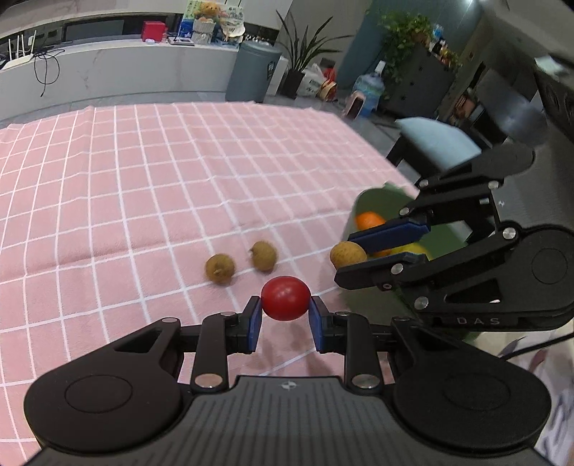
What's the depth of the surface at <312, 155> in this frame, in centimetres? 46.3 cm
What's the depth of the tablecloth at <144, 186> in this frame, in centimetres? 27.8 cm
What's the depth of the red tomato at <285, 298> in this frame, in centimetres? 15.1 cm
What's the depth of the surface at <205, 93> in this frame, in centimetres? 146.5 cm
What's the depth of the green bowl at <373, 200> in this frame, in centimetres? 29.6 cm
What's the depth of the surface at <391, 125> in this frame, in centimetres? 241.3 cm
